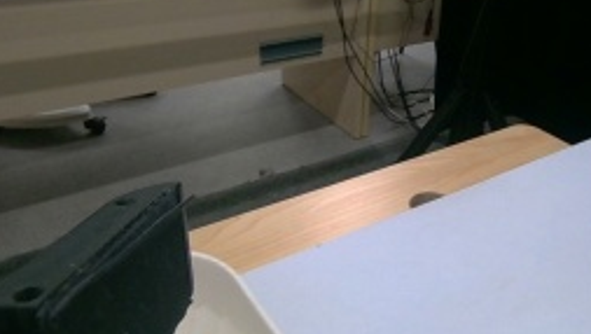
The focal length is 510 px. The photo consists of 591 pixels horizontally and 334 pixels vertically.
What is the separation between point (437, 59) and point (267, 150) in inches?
25.27

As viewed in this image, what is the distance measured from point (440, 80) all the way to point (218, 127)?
32.29 inches

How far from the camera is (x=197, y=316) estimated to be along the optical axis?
217mm

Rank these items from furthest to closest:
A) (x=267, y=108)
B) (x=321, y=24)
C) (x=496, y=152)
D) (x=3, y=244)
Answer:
(x=267, y=108), (x=321, y=24), (x=3, y=244), (x=496, y=152)

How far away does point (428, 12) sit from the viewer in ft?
5.623

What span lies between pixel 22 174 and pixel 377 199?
143.0cm

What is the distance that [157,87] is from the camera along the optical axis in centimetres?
141.6

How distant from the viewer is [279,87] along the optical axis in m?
2.189

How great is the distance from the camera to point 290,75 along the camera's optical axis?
7.006 feet

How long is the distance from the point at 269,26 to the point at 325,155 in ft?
1.558

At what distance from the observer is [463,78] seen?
147.2cm

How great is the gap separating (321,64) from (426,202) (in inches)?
56.69

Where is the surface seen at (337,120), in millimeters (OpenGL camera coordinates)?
(164, 177, -1915)

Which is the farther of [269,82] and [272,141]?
[269,82]

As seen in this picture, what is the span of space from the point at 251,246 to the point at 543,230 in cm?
27.1

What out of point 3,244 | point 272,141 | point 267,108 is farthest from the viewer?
point 267,108

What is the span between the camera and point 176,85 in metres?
1.438

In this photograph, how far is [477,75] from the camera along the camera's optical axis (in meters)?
1.449

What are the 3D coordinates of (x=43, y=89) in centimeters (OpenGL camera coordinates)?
(-58.6, 18.2, -129.1)

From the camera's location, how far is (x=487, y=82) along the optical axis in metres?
1.492

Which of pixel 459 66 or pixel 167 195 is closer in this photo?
pixel 167 195

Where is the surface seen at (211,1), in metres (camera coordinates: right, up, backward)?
(-0.212, 0.431, -1.360)
